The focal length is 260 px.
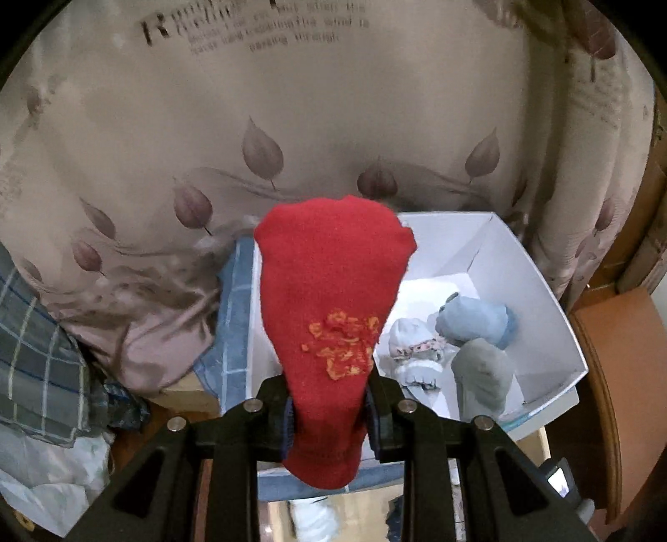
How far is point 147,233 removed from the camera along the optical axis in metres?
0.319

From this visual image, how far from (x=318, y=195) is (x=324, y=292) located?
28.6cm

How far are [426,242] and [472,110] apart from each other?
176 mm

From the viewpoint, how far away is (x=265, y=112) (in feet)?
0.731

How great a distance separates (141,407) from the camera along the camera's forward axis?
0.593 meters

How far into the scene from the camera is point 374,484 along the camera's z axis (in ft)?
0.628

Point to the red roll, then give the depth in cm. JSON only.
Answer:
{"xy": [333, 317], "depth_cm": 9.5}

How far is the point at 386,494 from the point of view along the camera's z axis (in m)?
0.279

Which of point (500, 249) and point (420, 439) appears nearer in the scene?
point (420, 439)

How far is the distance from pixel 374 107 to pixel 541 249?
13.46 inches

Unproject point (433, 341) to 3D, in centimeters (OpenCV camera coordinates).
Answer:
(10.8, 5.7, 24.8)

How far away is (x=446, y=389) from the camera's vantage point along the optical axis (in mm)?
246

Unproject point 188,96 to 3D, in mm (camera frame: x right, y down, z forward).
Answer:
(-152, -205, 189)

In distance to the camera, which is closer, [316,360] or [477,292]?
[316,360]

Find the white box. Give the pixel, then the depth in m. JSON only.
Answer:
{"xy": [537, 283], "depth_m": 0.204}

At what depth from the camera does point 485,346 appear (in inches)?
8.52

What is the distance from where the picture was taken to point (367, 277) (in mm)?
99

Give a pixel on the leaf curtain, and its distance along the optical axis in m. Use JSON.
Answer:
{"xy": [208, 137], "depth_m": 0.243}

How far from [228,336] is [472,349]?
284 millimetres
